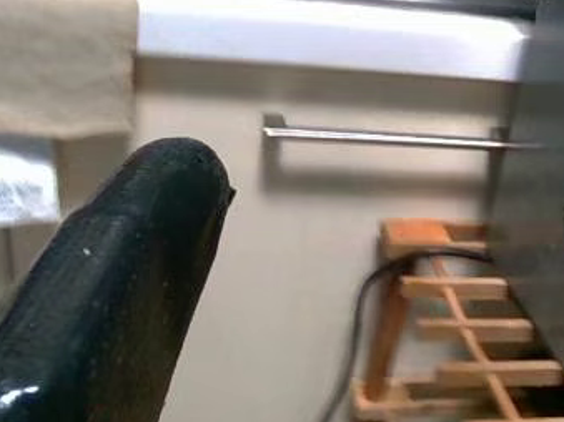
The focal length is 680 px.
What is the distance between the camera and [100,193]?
8.1 centimetres

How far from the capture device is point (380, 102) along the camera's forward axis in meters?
0.480

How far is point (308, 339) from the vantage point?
1.963 ft

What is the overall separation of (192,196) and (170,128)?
1.327 feet

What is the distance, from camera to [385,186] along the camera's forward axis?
522 mm

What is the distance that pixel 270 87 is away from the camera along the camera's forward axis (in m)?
0.472

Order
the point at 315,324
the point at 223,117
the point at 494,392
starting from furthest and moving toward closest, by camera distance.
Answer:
1. the point at 315,324
2. the point at 223,117
3. the point at 494,392

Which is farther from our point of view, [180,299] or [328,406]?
[328,406]

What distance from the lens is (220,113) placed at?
48.1 centimetres

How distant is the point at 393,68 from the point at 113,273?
0.417 metres

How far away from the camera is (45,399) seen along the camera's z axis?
0.194 feet

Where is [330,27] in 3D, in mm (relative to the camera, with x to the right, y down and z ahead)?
(32, -125, 444)

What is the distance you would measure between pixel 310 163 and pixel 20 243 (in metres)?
0.227

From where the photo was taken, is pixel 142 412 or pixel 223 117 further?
pixel 223 117

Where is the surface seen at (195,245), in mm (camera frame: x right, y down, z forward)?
(-12, 4, 93)

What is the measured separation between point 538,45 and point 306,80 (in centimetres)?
16.1

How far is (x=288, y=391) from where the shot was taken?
0.629 m

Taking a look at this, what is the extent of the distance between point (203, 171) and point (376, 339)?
51.2 centimetres

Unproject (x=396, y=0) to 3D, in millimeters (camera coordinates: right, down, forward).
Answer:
(86, -159, 488)

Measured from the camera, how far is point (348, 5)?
47.9 centimetres

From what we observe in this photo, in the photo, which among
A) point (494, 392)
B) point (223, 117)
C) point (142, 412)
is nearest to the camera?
point (142, 412)

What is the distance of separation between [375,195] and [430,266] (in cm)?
7.0
